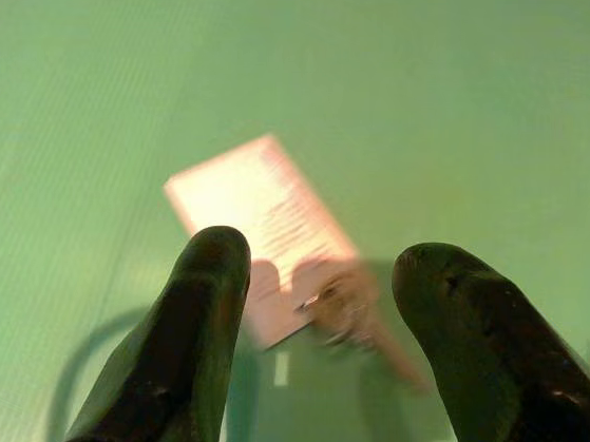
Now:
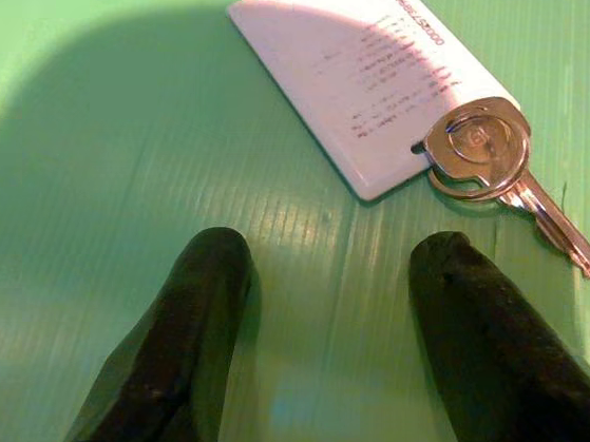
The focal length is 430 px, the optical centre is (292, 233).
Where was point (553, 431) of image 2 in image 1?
on the gripper
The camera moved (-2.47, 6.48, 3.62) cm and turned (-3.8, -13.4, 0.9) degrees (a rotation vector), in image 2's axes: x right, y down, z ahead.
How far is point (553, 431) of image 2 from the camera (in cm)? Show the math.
In image 1: it moves with the camera, so can't triangulate
Depth by eye: about 5.8 cm
